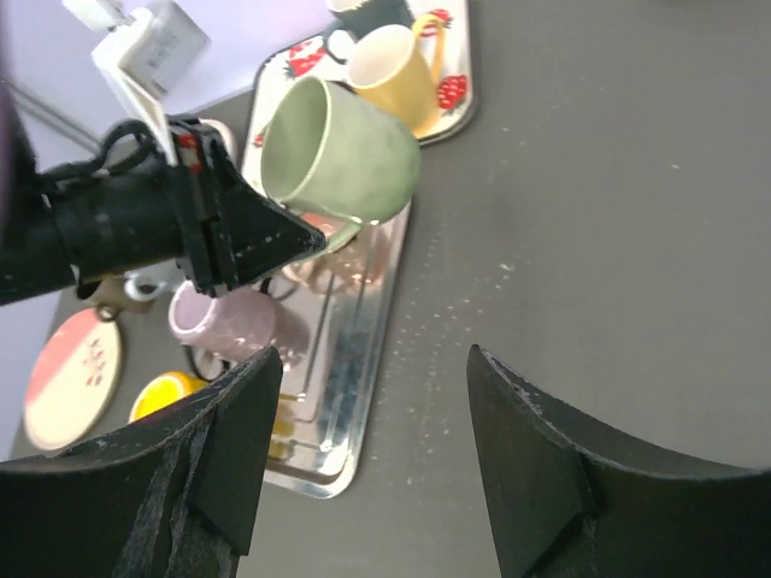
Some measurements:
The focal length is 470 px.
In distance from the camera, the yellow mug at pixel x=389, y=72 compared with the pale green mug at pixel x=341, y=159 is farther.
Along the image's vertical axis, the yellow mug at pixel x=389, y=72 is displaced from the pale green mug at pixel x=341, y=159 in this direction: up.
